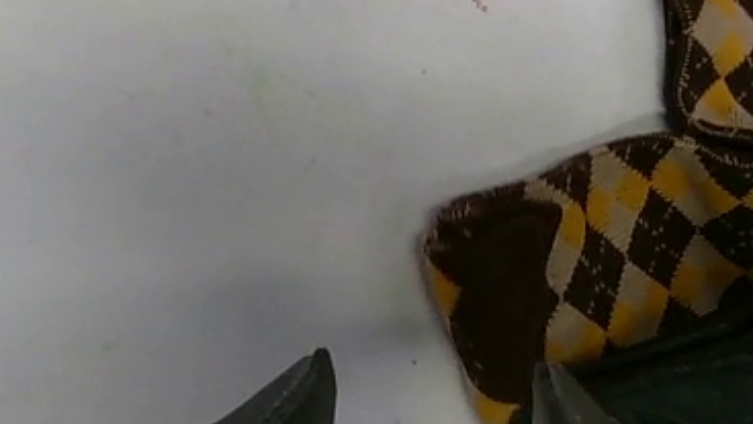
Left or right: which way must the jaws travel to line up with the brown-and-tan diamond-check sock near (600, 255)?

right

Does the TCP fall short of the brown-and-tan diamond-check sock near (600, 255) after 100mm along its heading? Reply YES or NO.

NO

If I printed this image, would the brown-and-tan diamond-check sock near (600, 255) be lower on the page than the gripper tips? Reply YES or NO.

NO

